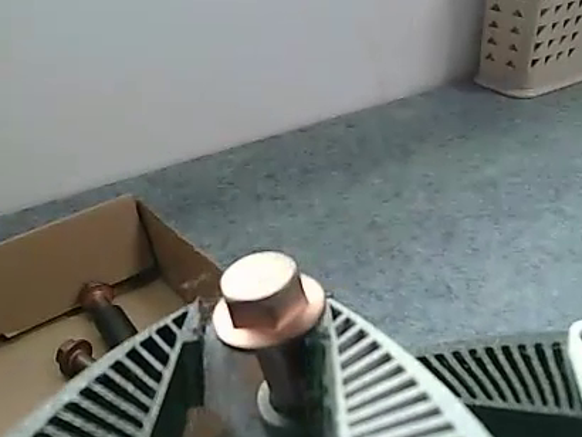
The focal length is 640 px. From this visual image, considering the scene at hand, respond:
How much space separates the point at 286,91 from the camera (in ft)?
1.889

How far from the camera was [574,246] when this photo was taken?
43.3cm

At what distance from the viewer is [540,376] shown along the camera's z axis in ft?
0.442

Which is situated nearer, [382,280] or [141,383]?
[141,383]

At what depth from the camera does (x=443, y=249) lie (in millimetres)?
432

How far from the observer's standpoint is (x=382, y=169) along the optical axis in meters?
0.527

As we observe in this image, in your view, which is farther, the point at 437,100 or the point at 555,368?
the point at 437,100

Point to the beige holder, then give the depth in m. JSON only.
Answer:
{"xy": [559, 2], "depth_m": 0.601}

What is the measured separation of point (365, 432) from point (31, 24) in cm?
43.0

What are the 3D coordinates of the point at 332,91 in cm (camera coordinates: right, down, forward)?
(3.9, -11.9, 60.4)

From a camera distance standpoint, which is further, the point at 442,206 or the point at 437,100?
the point at 437,100

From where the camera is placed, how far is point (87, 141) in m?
0.493

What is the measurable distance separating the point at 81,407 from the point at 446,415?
0.168 feet

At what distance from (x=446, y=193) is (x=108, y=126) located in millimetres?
266

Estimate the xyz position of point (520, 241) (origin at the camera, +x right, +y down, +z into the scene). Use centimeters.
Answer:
(15.0, 1.5, 43.7)

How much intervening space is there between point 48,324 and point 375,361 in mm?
311

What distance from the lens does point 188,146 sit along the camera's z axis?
545mm

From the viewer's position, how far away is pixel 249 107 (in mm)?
561
